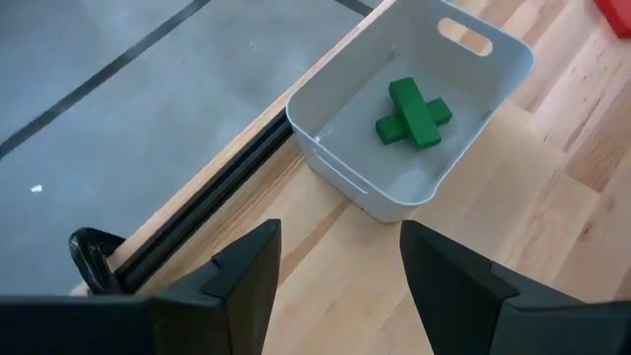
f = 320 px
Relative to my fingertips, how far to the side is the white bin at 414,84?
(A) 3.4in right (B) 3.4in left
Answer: A
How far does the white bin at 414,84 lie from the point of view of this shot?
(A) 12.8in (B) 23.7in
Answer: A
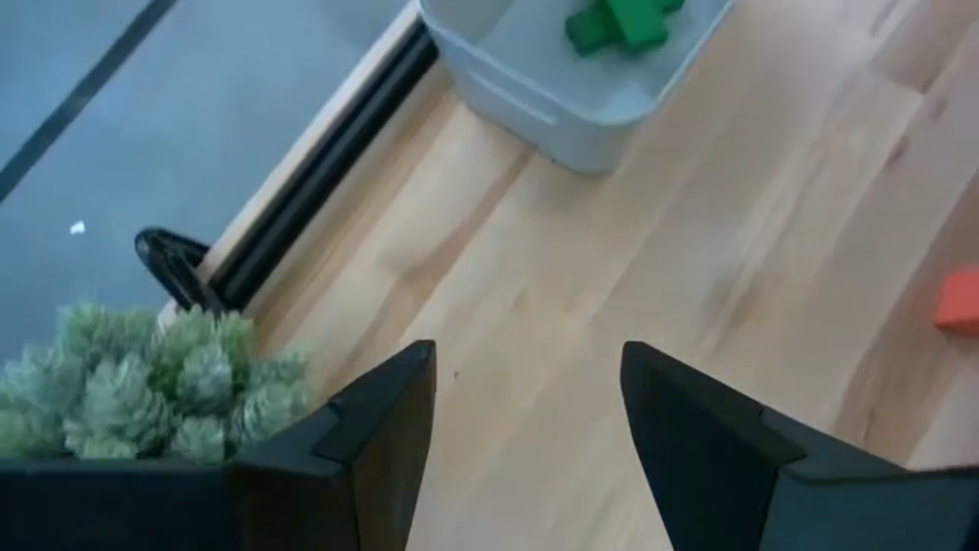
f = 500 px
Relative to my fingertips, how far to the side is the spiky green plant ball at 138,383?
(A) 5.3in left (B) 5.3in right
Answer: A
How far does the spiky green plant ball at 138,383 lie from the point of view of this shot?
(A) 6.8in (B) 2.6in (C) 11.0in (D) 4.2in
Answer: A
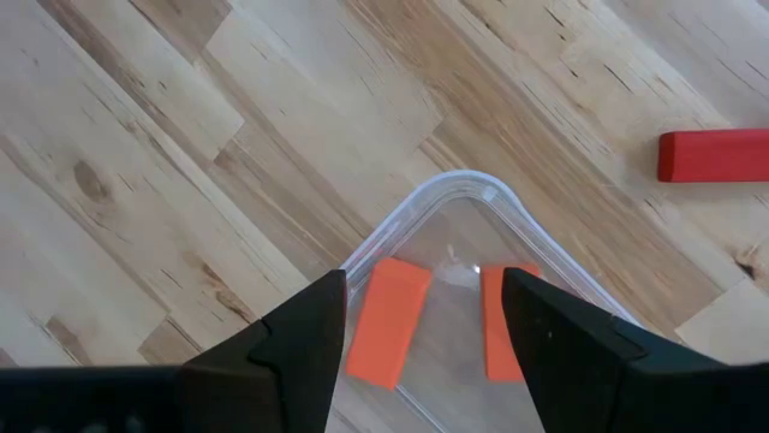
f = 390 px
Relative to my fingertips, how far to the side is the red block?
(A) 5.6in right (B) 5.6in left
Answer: A
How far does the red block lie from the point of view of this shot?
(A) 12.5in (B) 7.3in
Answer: B
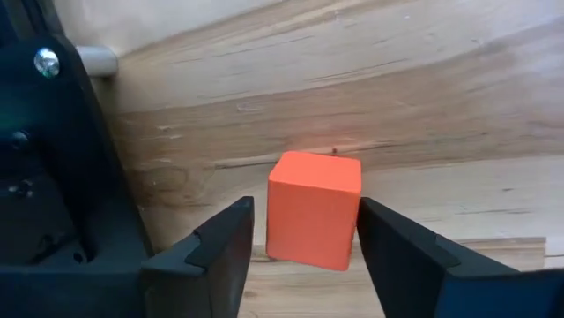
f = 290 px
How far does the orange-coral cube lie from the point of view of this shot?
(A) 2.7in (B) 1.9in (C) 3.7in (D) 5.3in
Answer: C
